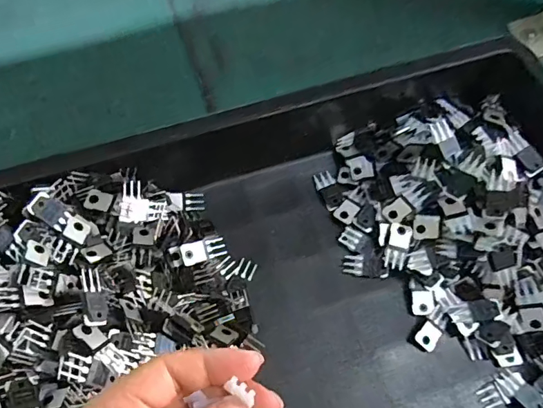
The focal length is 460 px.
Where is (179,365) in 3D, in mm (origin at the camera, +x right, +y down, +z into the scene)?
(-43, 75, 207)

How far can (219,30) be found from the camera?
473mm

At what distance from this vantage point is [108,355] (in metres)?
0.257

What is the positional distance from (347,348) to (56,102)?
0.328 meters

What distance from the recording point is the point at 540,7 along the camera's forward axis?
53.5 cm

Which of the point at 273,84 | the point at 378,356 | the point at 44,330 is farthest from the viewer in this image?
the point at 273,84

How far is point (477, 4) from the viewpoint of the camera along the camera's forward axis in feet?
1.689

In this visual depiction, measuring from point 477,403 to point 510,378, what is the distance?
29mm

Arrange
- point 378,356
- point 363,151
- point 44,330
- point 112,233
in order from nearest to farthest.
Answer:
point 44,330 → point 112,233 → point 378,356 → point 363,151

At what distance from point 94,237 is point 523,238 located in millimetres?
300

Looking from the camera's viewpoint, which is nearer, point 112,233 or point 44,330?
point 44,330

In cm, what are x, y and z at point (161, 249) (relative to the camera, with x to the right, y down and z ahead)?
(-7.8, 3.2, 31.8)

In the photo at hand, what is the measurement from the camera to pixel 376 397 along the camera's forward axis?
0.326 metres

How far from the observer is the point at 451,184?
0.362m

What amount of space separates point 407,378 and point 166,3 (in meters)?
0.417

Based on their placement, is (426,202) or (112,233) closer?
(112,233)

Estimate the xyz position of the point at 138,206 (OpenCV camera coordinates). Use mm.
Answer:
(-96, 2, 324)

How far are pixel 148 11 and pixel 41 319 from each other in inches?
13.81

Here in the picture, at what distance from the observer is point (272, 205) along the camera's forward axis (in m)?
0.383

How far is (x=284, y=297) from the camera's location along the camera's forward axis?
346 millimetres

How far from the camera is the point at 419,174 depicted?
0.374m

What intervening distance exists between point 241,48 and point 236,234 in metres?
0.202
